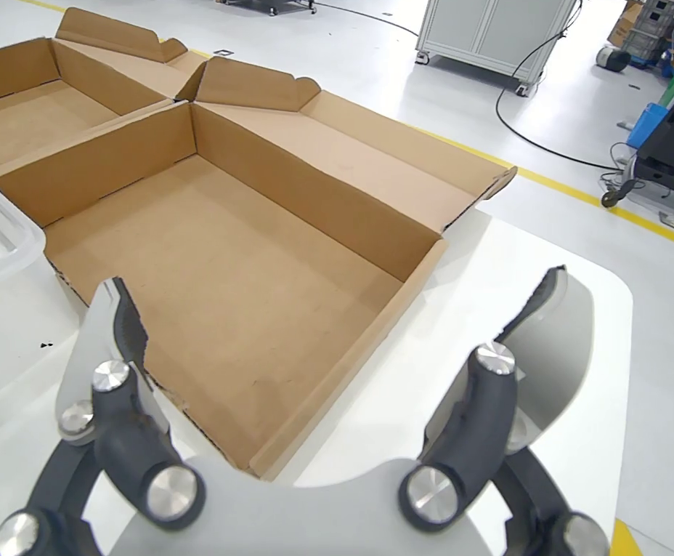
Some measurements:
distance from camera to the point at (x=33, y=517)	2.5 inches
shallower of the point at (x=354, y=438) and the point at (x=185, y=186)	the point at (x=354, y=438)
measured distance the point at (x=354, y=438) to the point at (x=33, y=517)	8.0 inches
farther one between the point at (x=93, y=5) and the point at (x=446, y=205)	the point at (x=93, y=5)
sensor-to-point at (x=510, y=270) distance	14.5 inches
